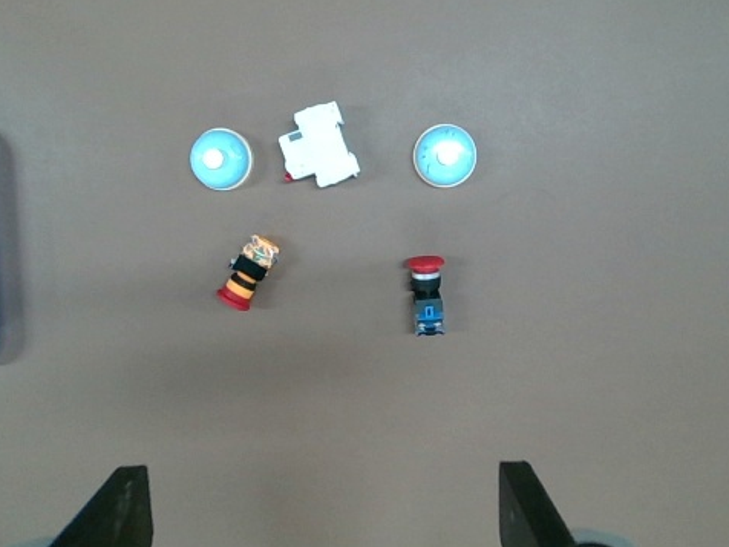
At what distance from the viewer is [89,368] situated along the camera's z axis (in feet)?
2.192

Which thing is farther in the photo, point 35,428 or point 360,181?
point 35,428

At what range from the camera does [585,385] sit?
649 mm

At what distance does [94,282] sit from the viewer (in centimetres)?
65.1

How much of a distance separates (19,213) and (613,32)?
65.5 centimetres

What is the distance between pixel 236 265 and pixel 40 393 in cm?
28.5

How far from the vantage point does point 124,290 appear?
0.651 meters

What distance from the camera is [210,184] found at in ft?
1.965

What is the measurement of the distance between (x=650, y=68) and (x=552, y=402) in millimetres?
364

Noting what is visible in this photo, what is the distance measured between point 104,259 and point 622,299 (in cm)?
56.1

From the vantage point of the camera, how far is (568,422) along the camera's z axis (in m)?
0.656

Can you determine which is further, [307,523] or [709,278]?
[307,523]

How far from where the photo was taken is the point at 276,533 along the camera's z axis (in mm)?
693

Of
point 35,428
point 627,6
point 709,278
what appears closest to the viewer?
point 627,6

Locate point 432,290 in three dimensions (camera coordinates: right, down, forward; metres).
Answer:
(0.069, 0.017, 0.607)

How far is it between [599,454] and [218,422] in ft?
1.403

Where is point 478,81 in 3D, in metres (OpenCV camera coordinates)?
(0.117, -0.196, 0.601)

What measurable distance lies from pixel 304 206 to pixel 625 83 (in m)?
0.353

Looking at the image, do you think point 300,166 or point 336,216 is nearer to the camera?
point 300,166

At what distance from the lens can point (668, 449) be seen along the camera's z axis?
65.7 cm

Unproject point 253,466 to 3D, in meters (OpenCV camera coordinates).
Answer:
(-0.127, 0.220, 0.680)

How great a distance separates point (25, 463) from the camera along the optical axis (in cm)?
69.1

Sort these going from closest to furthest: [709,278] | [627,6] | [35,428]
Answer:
[627,6] < [709,278] < [35,428]
